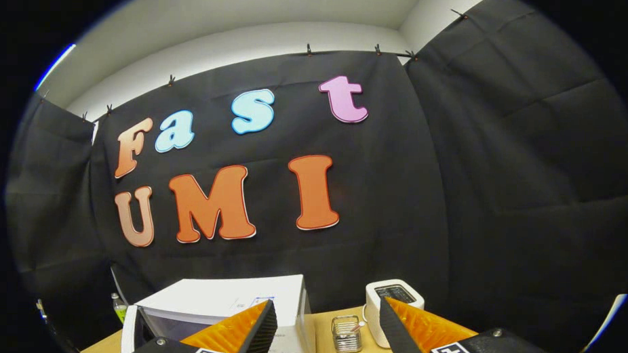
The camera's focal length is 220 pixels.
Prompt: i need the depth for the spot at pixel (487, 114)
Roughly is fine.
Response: 58 centimetres

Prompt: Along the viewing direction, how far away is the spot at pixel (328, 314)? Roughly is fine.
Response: 60 centimetres

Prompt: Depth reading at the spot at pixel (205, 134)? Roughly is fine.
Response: 82 centimetres

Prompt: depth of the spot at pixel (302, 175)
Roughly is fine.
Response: 79 centimetres

